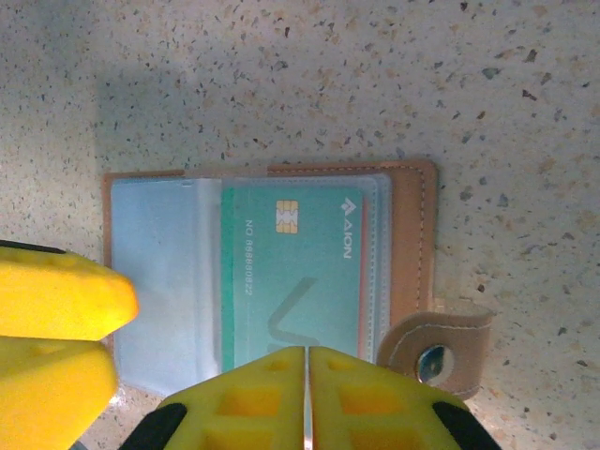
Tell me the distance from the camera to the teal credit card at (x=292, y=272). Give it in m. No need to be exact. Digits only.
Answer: 0.13
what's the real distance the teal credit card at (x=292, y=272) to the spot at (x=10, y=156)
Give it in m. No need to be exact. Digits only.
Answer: 0.23
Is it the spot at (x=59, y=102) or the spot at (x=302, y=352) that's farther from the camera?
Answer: spot at (x=59, y=102)
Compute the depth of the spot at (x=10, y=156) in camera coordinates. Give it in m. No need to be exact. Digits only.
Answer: 0.24
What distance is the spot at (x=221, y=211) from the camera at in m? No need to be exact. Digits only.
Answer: 0.14
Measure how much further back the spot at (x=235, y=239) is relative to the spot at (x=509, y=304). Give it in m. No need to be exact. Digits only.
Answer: 0.04
